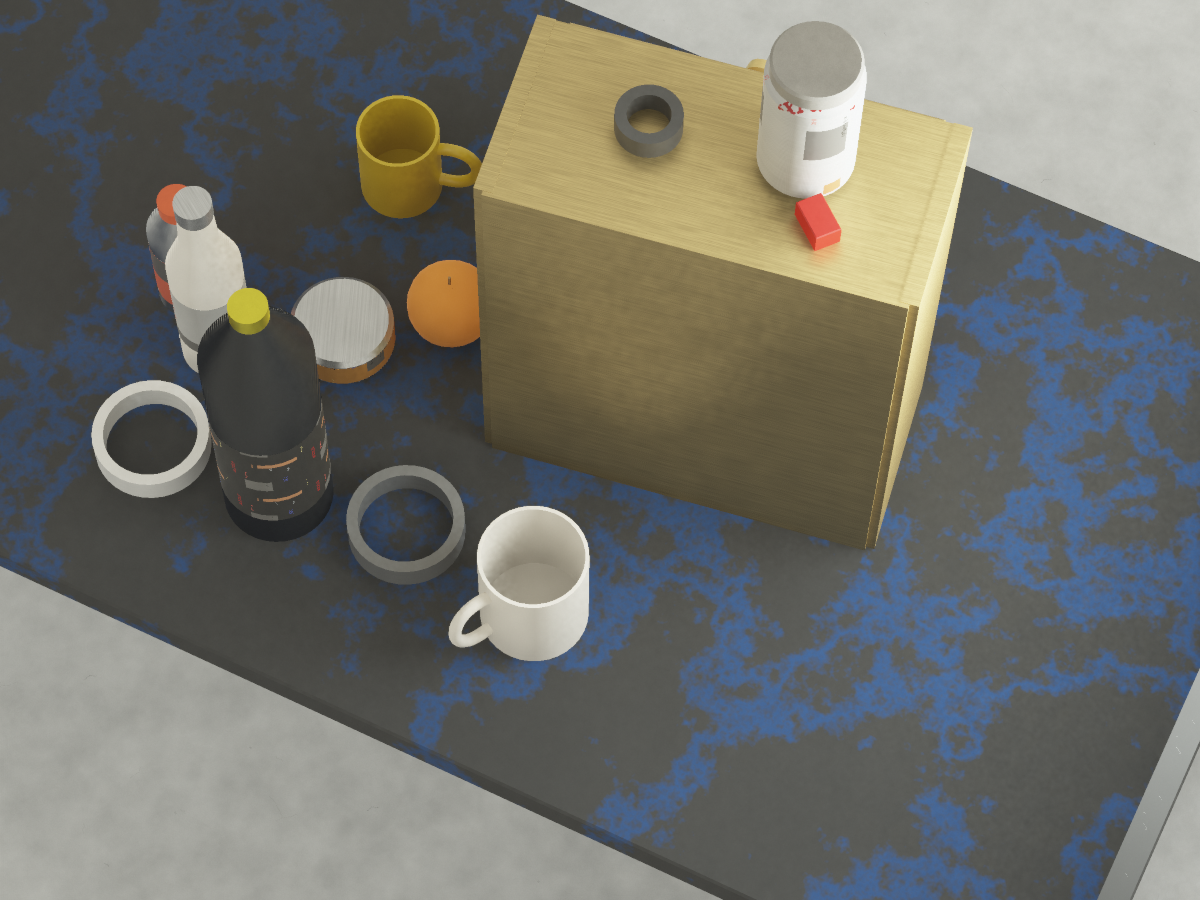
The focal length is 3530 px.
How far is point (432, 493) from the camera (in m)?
2.835
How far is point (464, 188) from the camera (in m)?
2.965
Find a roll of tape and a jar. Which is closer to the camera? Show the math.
Roll of tape: pixel (141, 398), depth: about 286.0 cm
Jar: pixel (811, 109), depth: about 239.1 cm
Depths: 239.1 < 286.0
Closer: jar
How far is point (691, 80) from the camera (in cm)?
254.1
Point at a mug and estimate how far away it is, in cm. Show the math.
Pixel: (405, 157)
Edge pixels: (360, 115), (438, 196)
Size in the image = sqrt((438 - 360)^2 + (196 - 115)^2) = 112 px
Real size: about 9.6 cm
Depth = focal length * real size / size in the image = 3530 * 9.6 / 112 = 302.6 cm
